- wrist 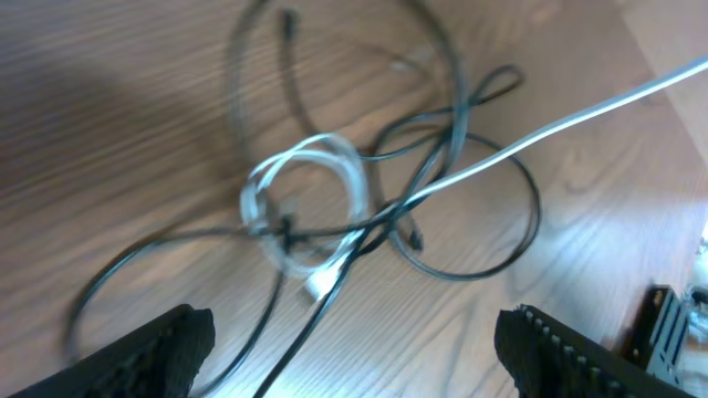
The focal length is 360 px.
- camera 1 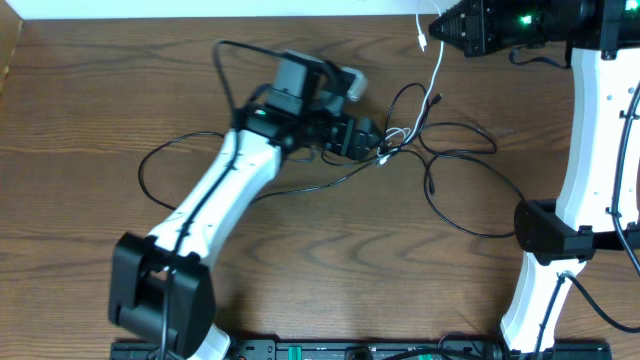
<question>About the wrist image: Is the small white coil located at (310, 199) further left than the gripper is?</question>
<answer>yes</answer>
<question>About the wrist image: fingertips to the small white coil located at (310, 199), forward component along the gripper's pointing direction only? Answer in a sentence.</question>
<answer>The forward offset of the small white coil located at (310, 199) from the gripper's fingertips along the gripper's pointing direction is 18.7 centimeters.</answer>
